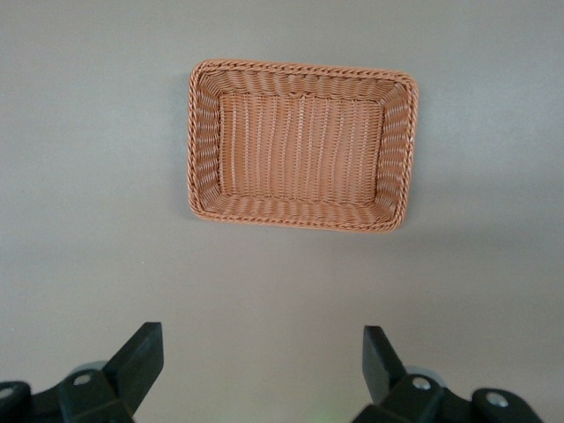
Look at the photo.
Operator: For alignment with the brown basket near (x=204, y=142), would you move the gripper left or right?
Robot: Confirmed: left.
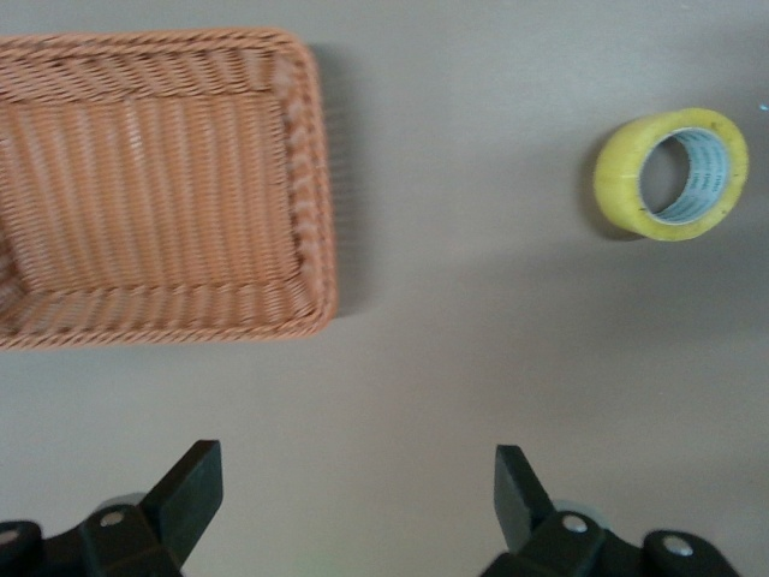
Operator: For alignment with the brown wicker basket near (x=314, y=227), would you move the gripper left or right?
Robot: Confirmed: left.
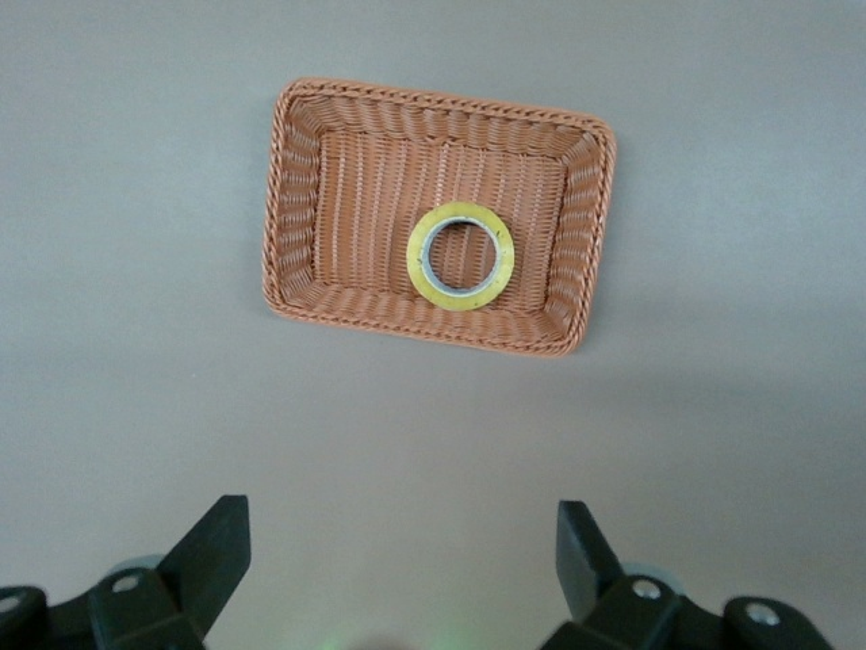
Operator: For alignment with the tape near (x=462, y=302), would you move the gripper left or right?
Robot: Confirmed: right.
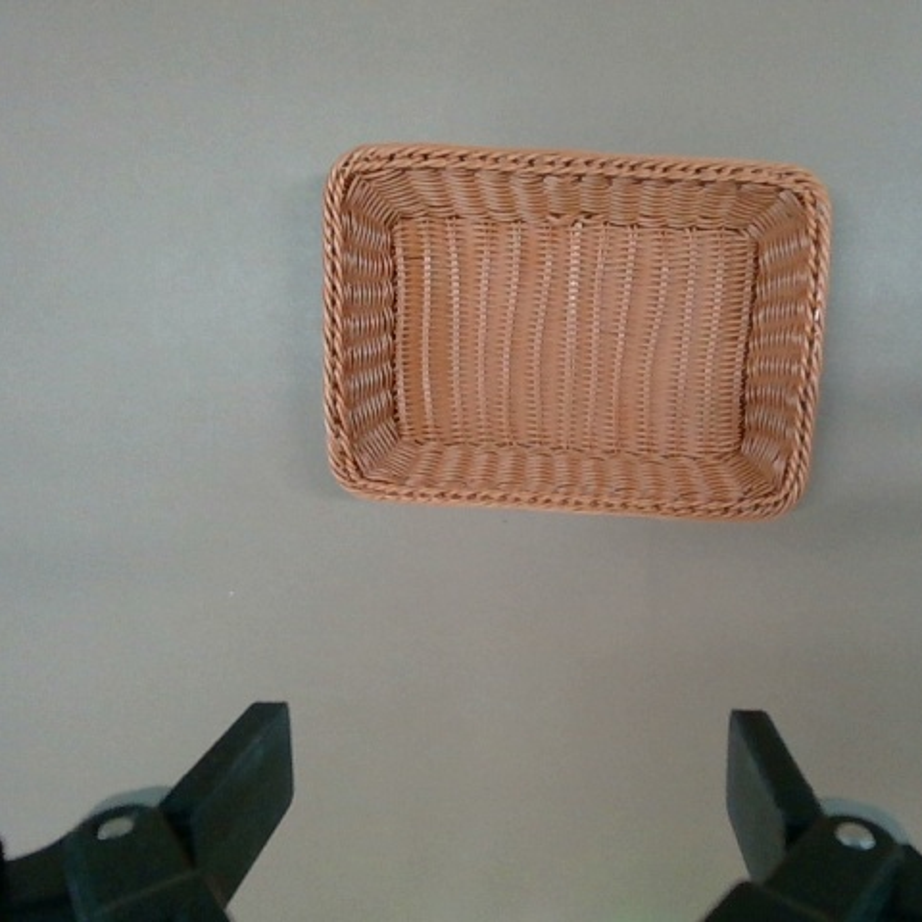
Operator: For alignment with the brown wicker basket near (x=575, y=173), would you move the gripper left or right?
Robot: Confirmed: right.
